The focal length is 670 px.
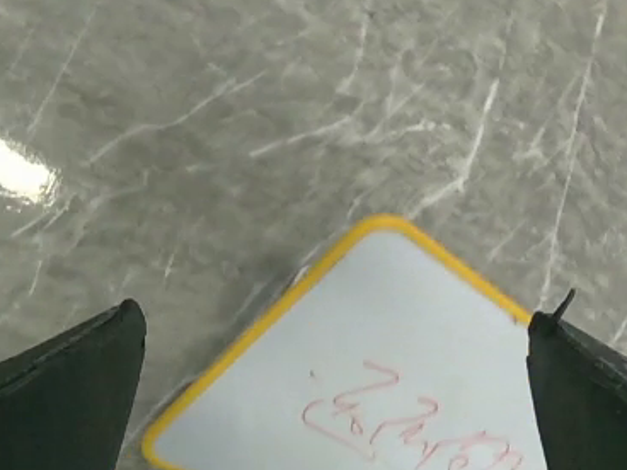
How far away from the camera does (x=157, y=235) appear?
416mm

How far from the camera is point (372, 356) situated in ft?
1.159

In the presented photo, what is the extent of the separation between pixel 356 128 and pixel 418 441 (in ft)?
0.725

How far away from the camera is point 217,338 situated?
433 millimetres

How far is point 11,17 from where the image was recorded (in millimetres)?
381

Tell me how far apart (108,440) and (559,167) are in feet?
1.702

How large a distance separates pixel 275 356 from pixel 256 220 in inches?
4.78

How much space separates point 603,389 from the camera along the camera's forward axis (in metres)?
0.103

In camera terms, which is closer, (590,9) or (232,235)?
(232,235)

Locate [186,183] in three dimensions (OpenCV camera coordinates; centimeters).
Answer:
(-7.9, -3.2, 42.5)

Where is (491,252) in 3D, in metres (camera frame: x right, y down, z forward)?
(0.146, 0.015, 0.538)

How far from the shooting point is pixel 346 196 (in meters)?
0.477

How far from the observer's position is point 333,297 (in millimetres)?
330

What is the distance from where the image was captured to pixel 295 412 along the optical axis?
14.71 inches

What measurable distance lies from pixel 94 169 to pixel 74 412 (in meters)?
0.304

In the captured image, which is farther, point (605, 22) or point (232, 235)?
point (605, 22)

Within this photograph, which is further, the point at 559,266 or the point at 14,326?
the point at 559,266
